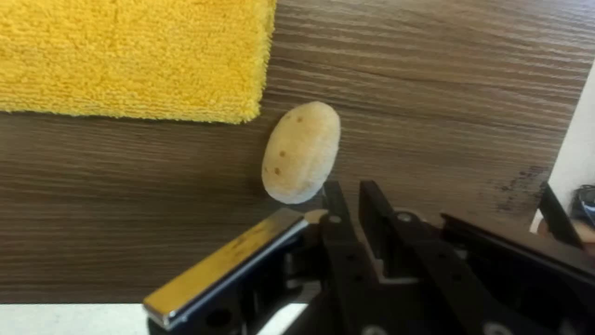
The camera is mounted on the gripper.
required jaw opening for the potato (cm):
4.0
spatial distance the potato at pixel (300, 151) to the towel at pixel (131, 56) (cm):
9.8
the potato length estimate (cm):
6.3
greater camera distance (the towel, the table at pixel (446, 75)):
table
